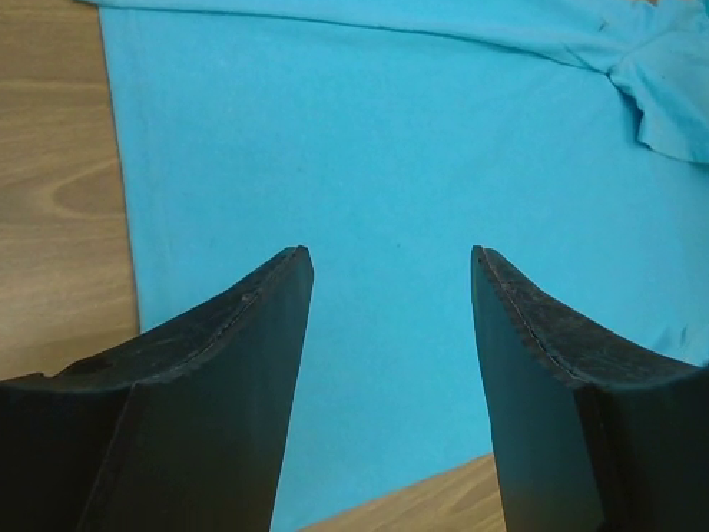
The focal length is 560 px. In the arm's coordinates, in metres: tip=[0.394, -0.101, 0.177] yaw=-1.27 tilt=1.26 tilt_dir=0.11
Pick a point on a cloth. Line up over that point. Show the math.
Cloth: pixel (374, 98)
Where the gripper would land: (238, 314)
Error right in the image: about 0.071 m
Error up in the image: about 0.137 m
Image right, in the arm's axes = (cos(yaw), sin(yaw)) = (cos(-1.27), sin(-1.27)) = (0.296, -0.955)
Image up, in the arm's axes = (-sin(yaw), cos(yaw)) = (0.955, 0.296)
Move = error right * image right + error up * image up = 0.071 * (0.296, -0.955) + 0.137 * (0.955, 0.296) = (0.152, -0.027) m
New position = tip + move = (0.394, -0.101) + (0.152, -0.027) = (0.546, -0.128) m
Length of the move = sqrt(0.152^2 + (-0.027)^2) = 0.154 m
Lined up to begin with (within 0.02 m)? 0.154 >= 0.02, so no
